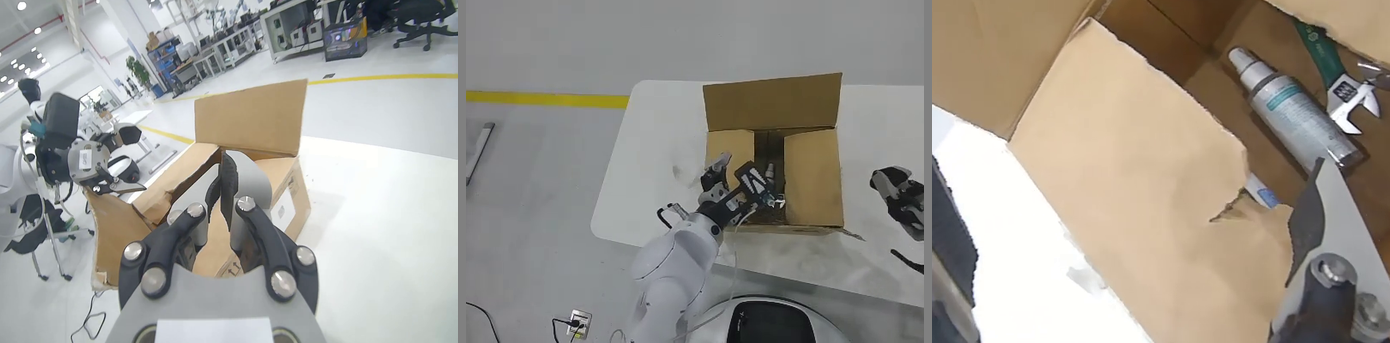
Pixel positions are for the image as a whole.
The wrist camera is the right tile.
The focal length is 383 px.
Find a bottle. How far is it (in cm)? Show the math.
Pixel: (1291, 108)
Edges: (1270, 129), (1307, 94)
Apparent size = sqrt((1307 - 1270)^2 + (129 - 94)^2) = 51 px
Physical size: about 4.0 cm
Distance = focal length * physical size / apparent size = 383 * 4.0 / 51 = 30.0 cm
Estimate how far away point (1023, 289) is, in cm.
48.9
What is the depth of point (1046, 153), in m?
0.273
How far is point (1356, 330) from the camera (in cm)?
7.8
